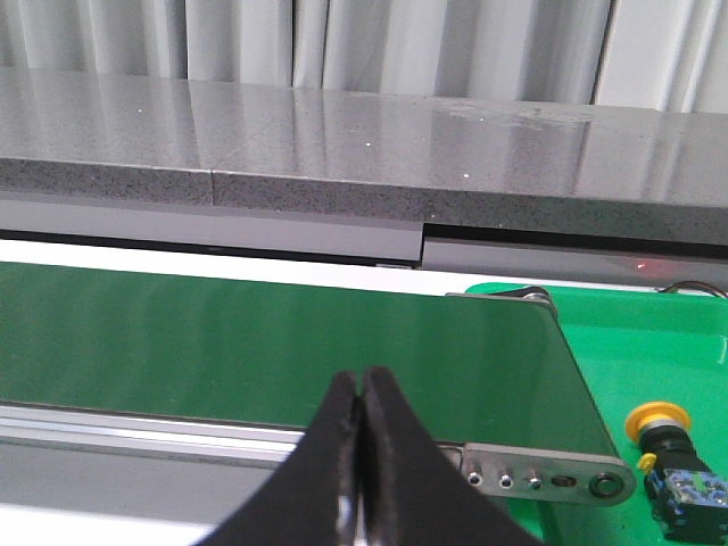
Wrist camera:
Which vertical rule-of-thirds line is the button near (675, 455) nearer to: left or right?
(A) left
(B) right
Answer:
B
From the camera's view, which way should the gripper move to reach the button near (675, 455): right or left?
(A) left
(B) right
Answer:
B
